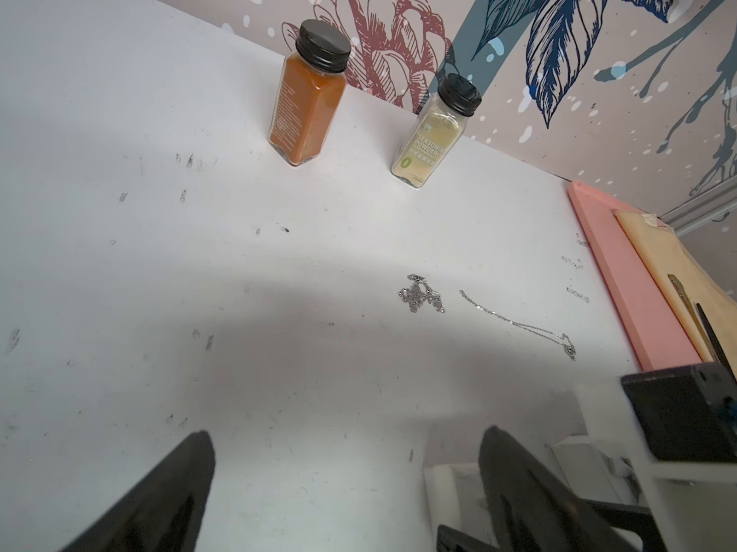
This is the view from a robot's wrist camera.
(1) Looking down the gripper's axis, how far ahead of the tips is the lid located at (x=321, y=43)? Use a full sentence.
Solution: Looking down the gripper's axis, the fingertips are behind the lid located at (x=321, y=43) by 221mm.
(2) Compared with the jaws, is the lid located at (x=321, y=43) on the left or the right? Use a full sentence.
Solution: The lid located at (x=321, y=43) lies to the gripper's left.
